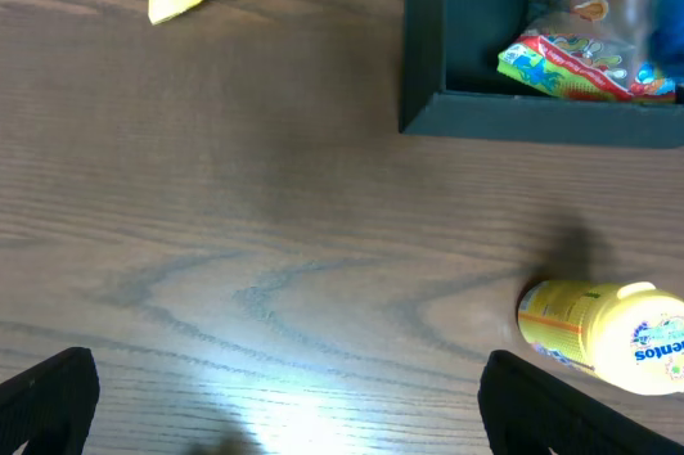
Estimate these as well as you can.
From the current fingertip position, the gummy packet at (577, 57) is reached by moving 8in to the right, 2in up and 9in forward.
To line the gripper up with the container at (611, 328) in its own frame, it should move 7in to the right and 3in down.
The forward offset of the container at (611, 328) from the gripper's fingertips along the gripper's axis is 4in.
